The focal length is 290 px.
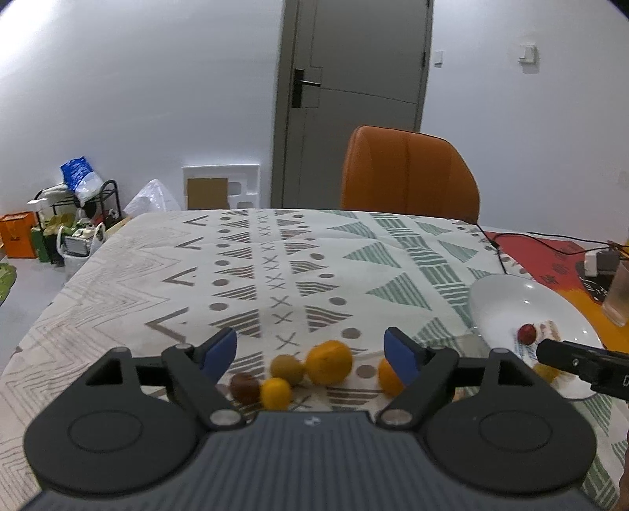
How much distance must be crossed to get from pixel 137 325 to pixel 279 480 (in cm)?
26.5

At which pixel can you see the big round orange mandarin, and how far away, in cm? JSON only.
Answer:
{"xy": [329, 362], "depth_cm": 21.1}

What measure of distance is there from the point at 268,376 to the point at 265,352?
0.028 m

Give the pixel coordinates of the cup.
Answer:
[620, 295]

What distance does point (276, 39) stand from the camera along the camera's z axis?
1251mm

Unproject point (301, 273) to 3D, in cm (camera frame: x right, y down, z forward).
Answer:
(-1.3, 1.3, 35.4)

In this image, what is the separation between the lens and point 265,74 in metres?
1.354

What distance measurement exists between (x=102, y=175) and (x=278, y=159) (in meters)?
1.149

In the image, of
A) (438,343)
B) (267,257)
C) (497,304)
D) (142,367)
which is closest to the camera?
(142,367)

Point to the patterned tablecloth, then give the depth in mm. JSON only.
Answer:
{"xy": [274, 251], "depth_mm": 394}

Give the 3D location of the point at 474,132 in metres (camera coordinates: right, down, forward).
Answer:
(0.771, -0.620, 1.137)

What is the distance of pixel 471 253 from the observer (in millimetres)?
449

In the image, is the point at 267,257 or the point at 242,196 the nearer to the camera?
the point at 267,257

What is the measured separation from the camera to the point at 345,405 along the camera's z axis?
20.8 cm

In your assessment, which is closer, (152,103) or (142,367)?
(142,367)

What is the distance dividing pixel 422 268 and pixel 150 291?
351 millimetres

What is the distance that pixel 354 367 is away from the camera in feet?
0.794

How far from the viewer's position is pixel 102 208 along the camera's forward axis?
1357mm

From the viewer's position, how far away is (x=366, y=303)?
316 mm

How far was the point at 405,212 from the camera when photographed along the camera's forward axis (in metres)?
0.841
